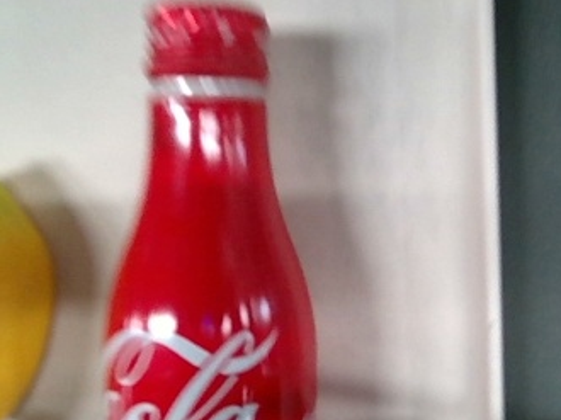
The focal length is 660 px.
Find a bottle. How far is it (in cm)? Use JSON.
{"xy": [213, 340], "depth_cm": 13.5}
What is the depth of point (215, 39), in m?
0.14
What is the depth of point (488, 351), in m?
0.17
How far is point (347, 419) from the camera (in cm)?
18.8
